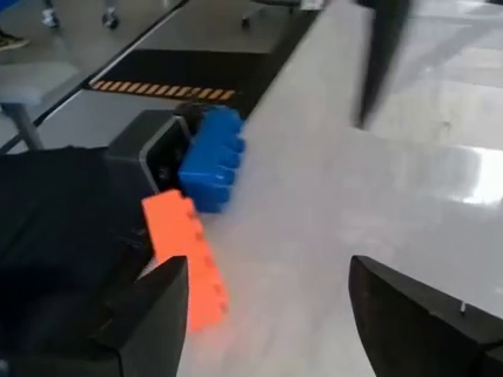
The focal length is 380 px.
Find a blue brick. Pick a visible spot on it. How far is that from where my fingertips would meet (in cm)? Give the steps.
Where the fingertips would meet: pixel (263, 275), depth ~ 10.9 cm
Blue brick: pixel (212, 162), depth ~ 22.0 cm
Forward = object depth - fingertip depth = 22.0 - 10.9 = 11.1 cm
Right of the fingertips ~ -1.9 cm
Down from the fingertips ~ -4.6 cm
Straight-line distance = sqrt(forward**2 + right**2 + down**2) = sqrt(11.1**2 + (-1.9)**2 + (-4.6)**2) = 12.2 cm
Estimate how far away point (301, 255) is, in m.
0.205
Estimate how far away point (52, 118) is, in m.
2.116
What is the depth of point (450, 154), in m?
0.240
